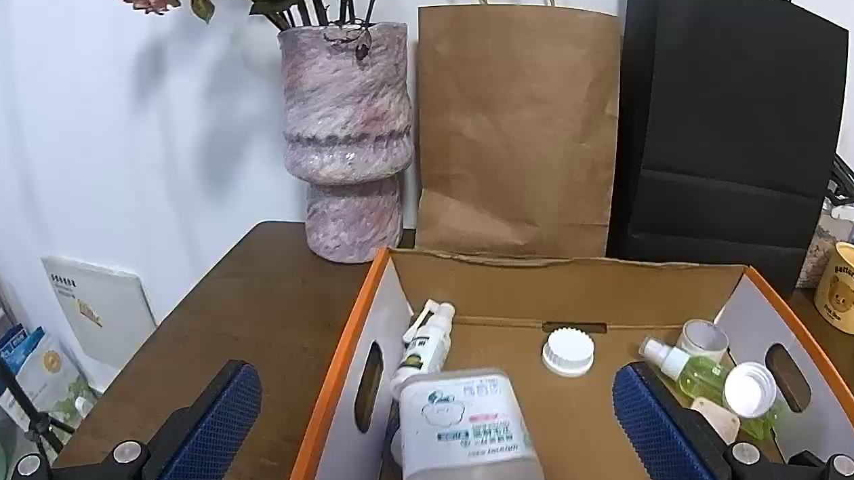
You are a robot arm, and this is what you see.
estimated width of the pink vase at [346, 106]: 4.8 inches.
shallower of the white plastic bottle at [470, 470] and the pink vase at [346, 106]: The white plastic bottle.
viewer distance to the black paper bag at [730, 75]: 11.3 inches.
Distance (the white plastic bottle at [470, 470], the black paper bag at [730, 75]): 14.8 inches.
